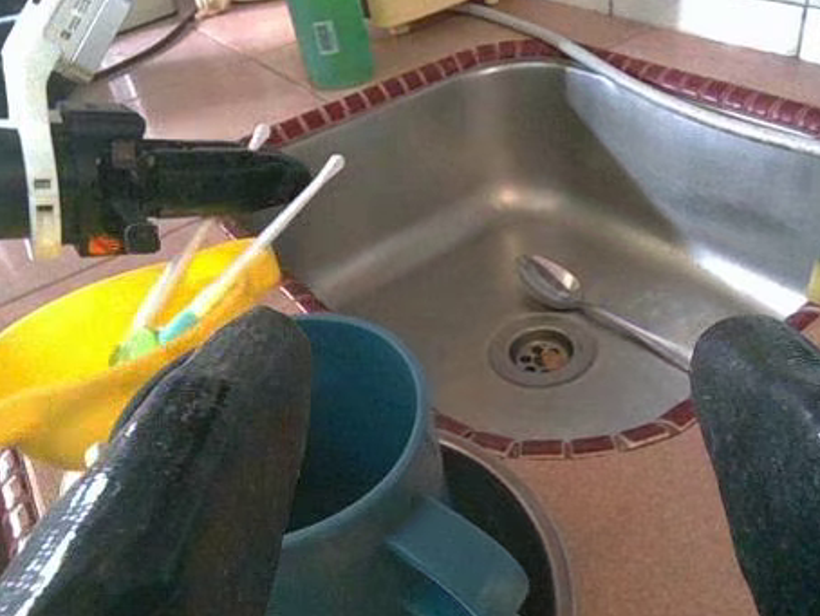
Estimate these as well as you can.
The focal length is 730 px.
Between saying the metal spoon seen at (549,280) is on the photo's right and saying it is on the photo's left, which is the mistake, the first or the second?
the second
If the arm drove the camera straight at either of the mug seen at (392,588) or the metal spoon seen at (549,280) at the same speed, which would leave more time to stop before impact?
the metal spoon
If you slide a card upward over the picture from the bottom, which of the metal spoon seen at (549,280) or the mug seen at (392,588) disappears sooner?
the mug
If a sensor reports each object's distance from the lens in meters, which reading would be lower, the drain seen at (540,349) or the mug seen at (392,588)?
the mug
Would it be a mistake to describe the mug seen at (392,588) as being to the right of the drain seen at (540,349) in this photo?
yes
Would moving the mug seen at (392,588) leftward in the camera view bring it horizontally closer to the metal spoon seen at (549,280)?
no
